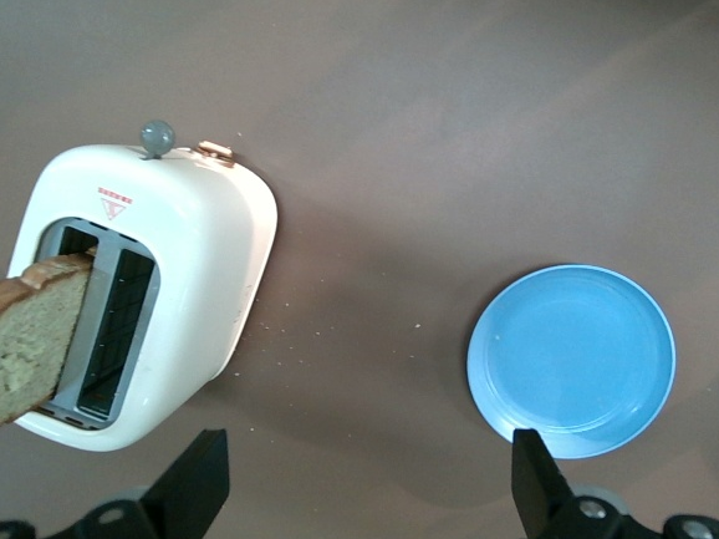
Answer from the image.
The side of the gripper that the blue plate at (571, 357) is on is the right.
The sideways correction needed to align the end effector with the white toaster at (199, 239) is 12.9cm left.
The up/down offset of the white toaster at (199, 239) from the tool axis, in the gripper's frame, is 5.9cm up.
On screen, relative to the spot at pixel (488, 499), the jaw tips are higher.
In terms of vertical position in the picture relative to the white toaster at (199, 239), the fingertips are further down.
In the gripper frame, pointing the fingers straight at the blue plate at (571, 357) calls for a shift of 18.1cm right and 6.8cm down.
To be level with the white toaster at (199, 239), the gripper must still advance 17.1cm.
